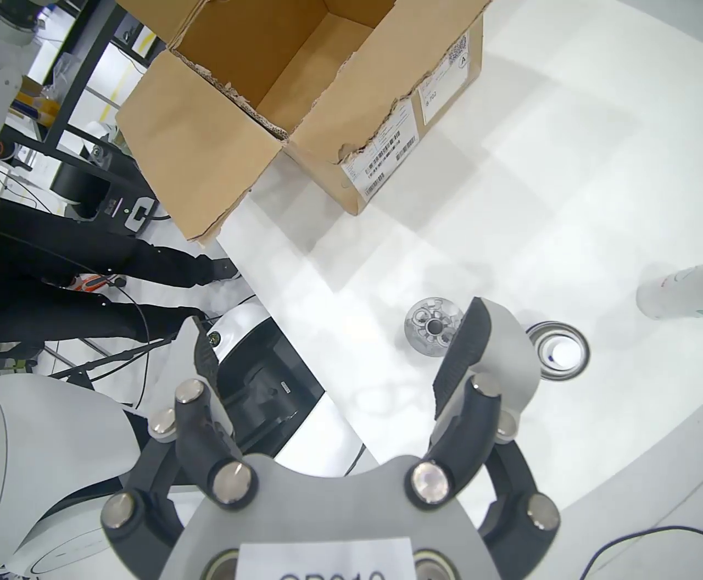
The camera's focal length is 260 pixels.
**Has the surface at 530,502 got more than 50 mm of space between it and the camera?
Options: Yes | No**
Yes

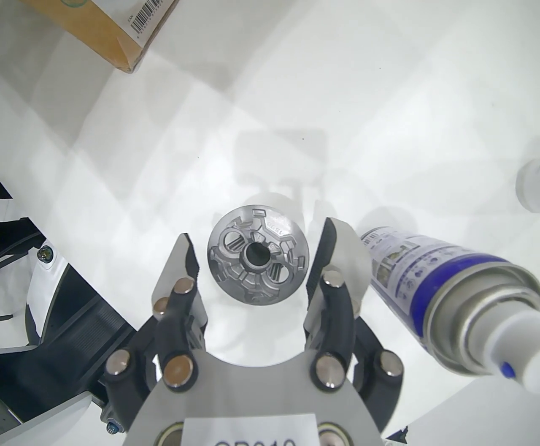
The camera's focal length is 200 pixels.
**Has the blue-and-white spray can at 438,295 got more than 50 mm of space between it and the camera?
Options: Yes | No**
Yes

